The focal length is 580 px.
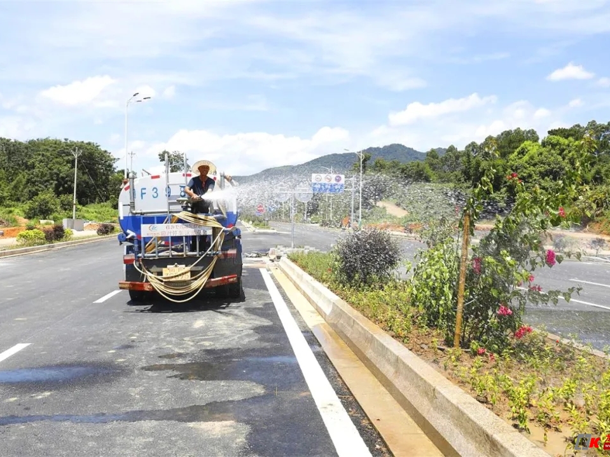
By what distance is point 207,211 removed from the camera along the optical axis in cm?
1080

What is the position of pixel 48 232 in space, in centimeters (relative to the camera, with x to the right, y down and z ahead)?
(-1433, 25, 3231)

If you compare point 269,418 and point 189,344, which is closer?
point 269,418

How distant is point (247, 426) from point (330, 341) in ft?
10.7

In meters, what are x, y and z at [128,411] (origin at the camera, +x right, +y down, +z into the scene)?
(-1.51, 1.57, 4.94)

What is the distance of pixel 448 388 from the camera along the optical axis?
14.5 feet

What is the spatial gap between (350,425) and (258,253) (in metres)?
20.7

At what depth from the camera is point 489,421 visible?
145 inches

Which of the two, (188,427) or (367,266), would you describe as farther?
(367,266)

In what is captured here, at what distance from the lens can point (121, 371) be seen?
626 cm

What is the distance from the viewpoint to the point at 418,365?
5146mm

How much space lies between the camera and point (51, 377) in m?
6.00

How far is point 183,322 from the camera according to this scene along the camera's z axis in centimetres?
927

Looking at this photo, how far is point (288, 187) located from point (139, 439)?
55046 mm

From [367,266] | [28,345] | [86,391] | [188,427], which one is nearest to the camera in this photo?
[188,427]

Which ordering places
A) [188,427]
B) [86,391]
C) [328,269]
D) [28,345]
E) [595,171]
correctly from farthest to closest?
1. [595,171]
2. [328,269]
3. [28,345]
4. [86,391]
5. [188,427]

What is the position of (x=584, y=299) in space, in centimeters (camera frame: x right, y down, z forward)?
(624, 157, 1276)

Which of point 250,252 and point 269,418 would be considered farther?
point 250,252

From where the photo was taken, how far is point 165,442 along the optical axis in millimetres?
4261

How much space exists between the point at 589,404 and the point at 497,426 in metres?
0.92

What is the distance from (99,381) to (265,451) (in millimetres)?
2561

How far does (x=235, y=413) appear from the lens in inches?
192

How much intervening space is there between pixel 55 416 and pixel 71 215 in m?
64.4
